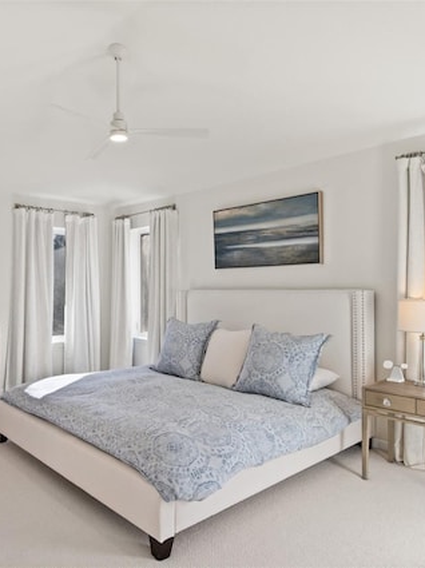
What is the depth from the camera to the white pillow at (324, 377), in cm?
354.3
